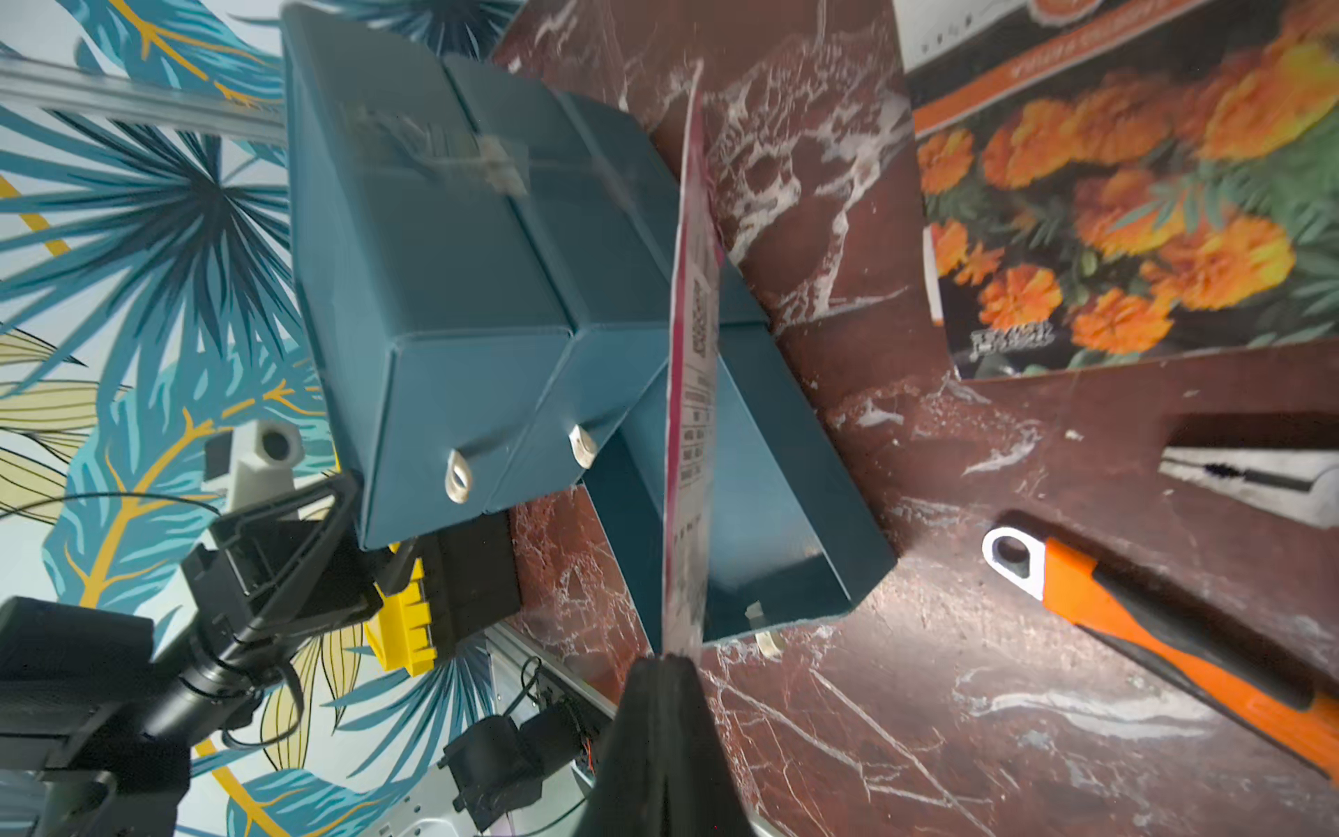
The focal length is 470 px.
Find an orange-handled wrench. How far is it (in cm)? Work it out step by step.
Pixel: (1160, 635)
Edge pixels: (1154, 672), (1189, 614)
Span in the image = sqrt((1189 - 1154)^2 + (672 - 614)^2) = 68 px
Physical span ≈ 2.5 cm
Depth = focal length * physical span / span in the image = 470 * 2.5 / 68 = 17.3 cm
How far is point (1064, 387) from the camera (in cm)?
20.7
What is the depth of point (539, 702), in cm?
63.7
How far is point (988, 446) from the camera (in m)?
0.230
